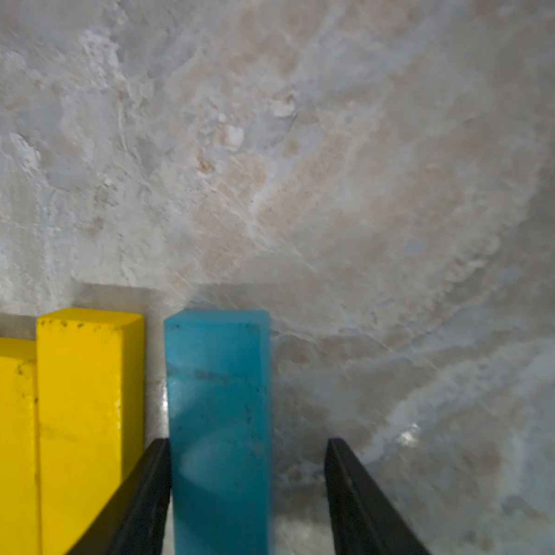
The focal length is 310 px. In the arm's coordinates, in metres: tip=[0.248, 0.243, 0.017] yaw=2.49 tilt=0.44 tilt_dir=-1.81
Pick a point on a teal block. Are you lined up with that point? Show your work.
Teal block: at (217, 486)
Going straight down, the gripper lands at: (254, 455)
Offset right in the picture ≈ -0.009 m
Offset up in the picture ≈ -0.003 m
Picture right, in the arm's axes = (cos(yaw), sin(yaw)) = (cos(2.49), sin(2.49)) = (-0.795, 0.606)
Picture up, in the arm's axes = (-sin(yaw), cos(yaw)) = (-0.606, -0.795)
Move = offset right × picture right + offset up × picture up = -0.009 × (-0.795, 0.606) + (-0.003) × (-0.606, -0.795) = (0.009, -0.003) m
Goal = tip + move = (0.248, 0.243) + (0.009, -0.003) = (0.257, 0.240) m
Length of the move = √(0.009² + (-0.003)²) = 0.009 m
Lined up (within 0.02 m)? 0.009 < 0.02, so yes
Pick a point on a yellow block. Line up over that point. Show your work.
Yellow block: at (90, 343)
Going straight down, the gripper lands at: (254, 455)
Offset right in the picture ≈ -0.048 m
Offset up in the picture ≈ 0.032 m
Picture right, in the arm's axes = (cos(yaw), sin(yaw)) = (cos(2.49), sin(2.49)) = (-0.795, 0.606)
Picture up, in the arm's axes = (-sin(yaw), cos(yaw)) = (-0.606, -0.795)
Move = offset right × picture right + offset up × picture up = -0.048 × (-0.795, 0.606) + 0.032 × (-0.606, -0.795) = (0.019, -0.055) m
Goal = tip + move = (0.248, 0.243) + (0.019, -0.055) = (0.267, 0.188) m
Length of the move = √(0.019² + (-0.055)²) = 0.058 m
Lined up before the move (within 0.02 m)? 0.058 ≥ 0.02, so no
